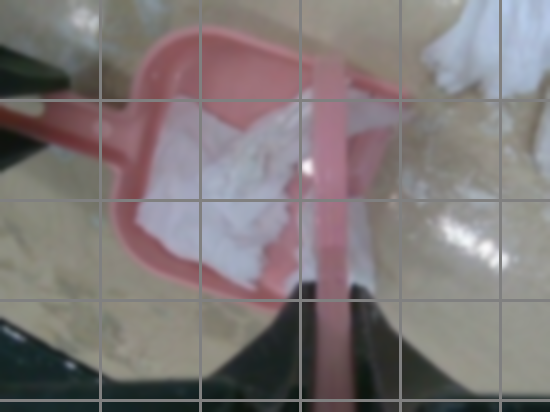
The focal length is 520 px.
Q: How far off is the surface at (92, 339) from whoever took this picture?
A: 36.2 cm
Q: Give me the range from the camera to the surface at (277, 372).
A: 8.4 cm
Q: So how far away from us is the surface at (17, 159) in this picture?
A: 25.9 cm
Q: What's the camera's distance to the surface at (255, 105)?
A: 27.6 cm
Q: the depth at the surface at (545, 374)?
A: 27.9 cm
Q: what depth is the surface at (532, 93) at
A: 23.8 cm
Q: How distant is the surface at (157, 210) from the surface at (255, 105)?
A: 8.0 cm
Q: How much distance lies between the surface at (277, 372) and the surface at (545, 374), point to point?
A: 26.0 cm
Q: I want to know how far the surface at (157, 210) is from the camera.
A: 29.6 cm
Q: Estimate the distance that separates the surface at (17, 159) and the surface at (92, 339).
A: 15.2 cm
